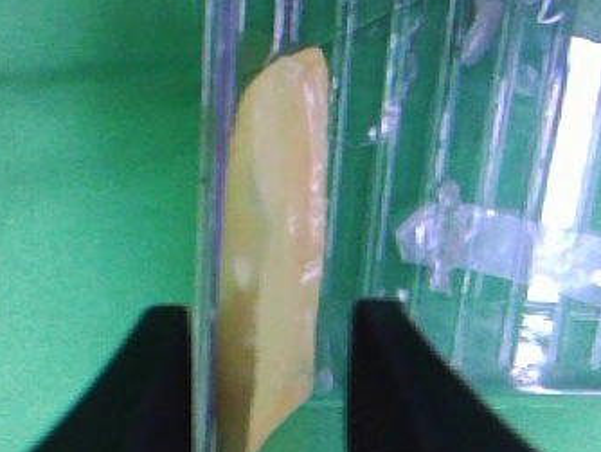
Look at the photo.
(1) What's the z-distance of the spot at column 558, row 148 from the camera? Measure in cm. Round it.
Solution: 19
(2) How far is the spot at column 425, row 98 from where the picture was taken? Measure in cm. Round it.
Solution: 18
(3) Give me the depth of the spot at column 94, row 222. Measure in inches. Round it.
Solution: 7
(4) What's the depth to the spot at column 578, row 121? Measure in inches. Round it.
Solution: 7
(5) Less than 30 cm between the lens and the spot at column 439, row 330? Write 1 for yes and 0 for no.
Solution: 1
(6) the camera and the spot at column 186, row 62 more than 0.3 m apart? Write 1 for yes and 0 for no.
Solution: 0
